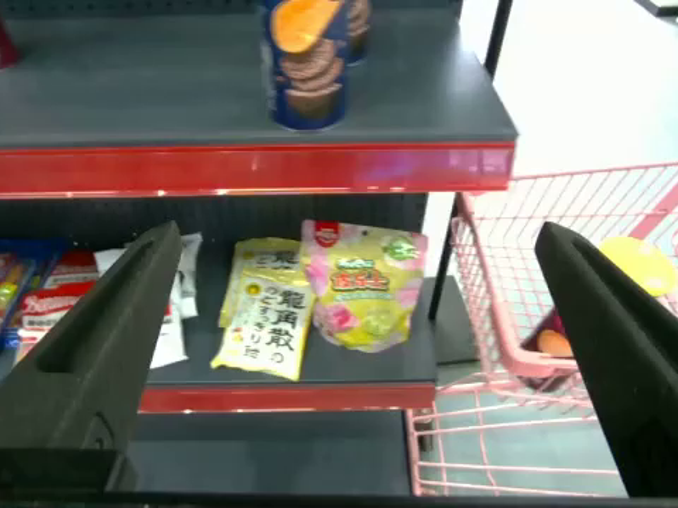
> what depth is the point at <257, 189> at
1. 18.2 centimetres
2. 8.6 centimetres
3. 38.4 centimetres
3. 38.4 centimetres
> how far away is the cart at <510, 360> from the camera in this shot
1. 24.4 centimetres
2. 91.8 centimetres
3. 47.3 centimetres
3. 47.3 centimetres
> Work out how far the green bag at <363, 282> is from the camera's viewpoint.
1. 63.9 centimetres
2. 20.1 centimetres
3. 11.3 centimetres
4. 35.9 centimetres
1. 63.9 centimetres
